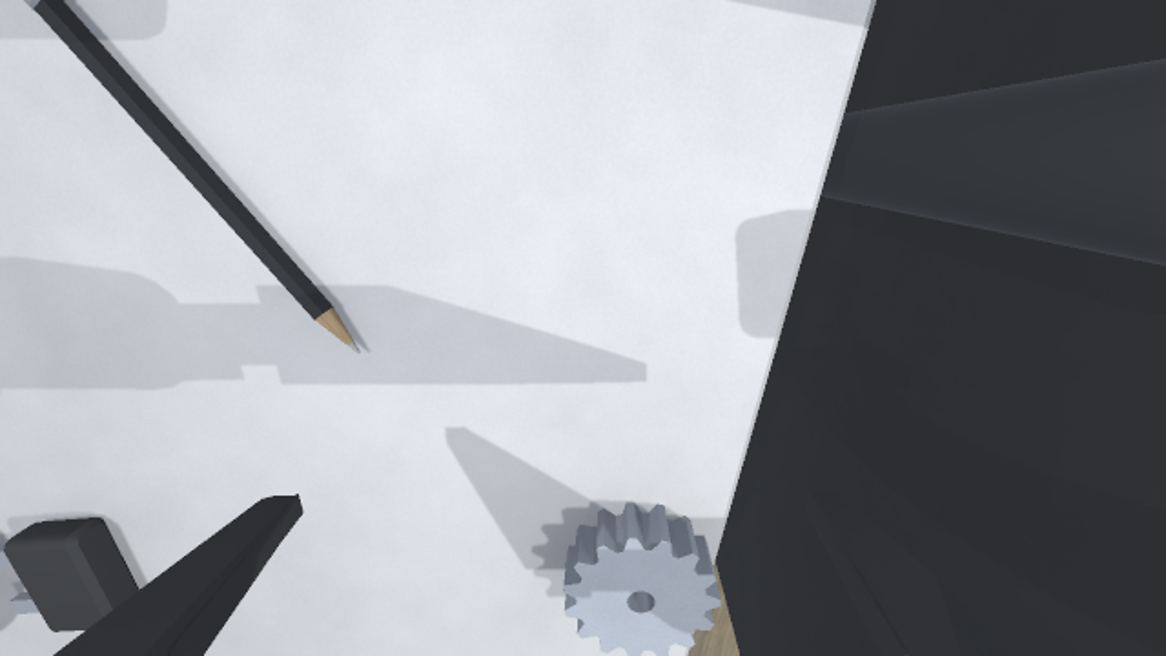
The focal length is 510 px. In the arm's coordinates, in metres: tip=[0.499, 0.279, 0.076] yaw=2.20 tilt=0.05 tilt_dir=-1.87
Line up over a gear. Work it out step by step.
Gear: at (640, 567)
Where the gripper would land: (569, 389)
Offset right in the image ≈ 0.021 m
Offset up in the image ≈ -0.053 m
Image right, in the arm's axes = (cos(yaw), sin(yaw)) = (cos(2.20), sin(2.20)) = (-0.589, 0.808)
Image up, in the arm's axes = (-sin(yaw), cos(yaw)) = (-0.808, -0.589)
Move = offset right × image right + offset up × image up = 0.021 × (-0.589, 0.808) + (-0.053) × (-0.808, -0.589) = (0.030, 0.048) m
Goal = tip + move = (0.499, 0.279) + (0.030, 0.048) = (0.529, 0.327) m
Length of the move = √(0.030² + 0.048²) = 0.057 m
Lined up before moving (within 0.02 m)? 0.057 ≥ 0.02, so no
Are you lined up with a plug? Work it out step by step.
Plug: at (68, 573)
Where the gripper would land: (569, 389)
Offset right in the image ≈ -0.174 m
Offset up in the image ≈ -0.064 m
Image right, in the arm's axes = (cos(yaw), sin(yaw)) = (cos(2.20), sin(2.20)) = (-0.589, 0.808)
Image up, in the arm's axes = (-sin(yaw), cos(yaw)) = (-0.808, -0.589)
Move = offset right × image right + offset up × image up = -0.174 × (-0.589, 0.808) + (-0.064) × (-0.808, -0.589) = (0.154, -0.103) m
Goal = tip + move = (0.499, 0.279) + (0.154, -0.103) = (0.653, 0.176) m
Length of the move = √(0.154² + (-0.103)²) = 0.185 m
Lined up (within 0.02 m)? 0.185 ≥ 0.02, so no
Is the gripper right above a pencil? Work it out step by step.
Pencil: at (188, 163)
Where the gripper would land: (569, 389)
Offset right in the image ≈ -0.100 m
Offset up in the image ≈ 0.069 m
Image right, in the arm's axes = (cos(yaw), sin(yaw)) = (cos(2.20), sin(2.20)) = (-0.589, 0.808)
Image up, in the arm's axes = (-sin(yaw), cos(yaw)) = (-0.808, -0.589)
Move = offset right × image right + offset up × image up = -0.100 × (-0.589, 0.808) + 0.069 × (-0.808, -0.589) = (0.003, -0.121) m
Goal = tip + move = (0.499, 0.279) + (0.003, -0.121) = (0.502, 0.158) m
Length of the move = √(0.003² + (-0.121)²) = 0.121 m
Lined up (within 0.02 m)? 0.121 ≥ 0.02, so no
